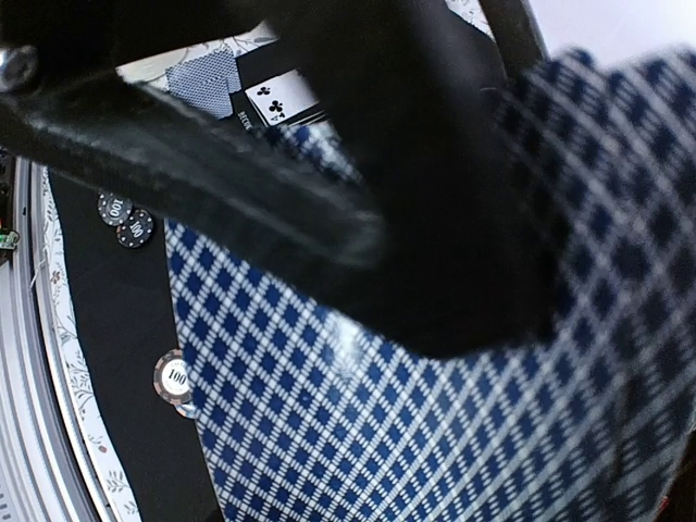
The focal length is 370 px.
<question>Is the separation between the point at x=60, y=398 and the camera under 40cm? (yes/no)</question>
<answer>Yes</answer>
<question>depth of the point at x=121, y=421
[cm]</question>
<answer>24.5cm</answer>
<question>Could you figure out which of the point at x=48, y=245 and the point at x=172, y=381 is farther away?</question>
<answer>The point at x=48, y=245</answer>
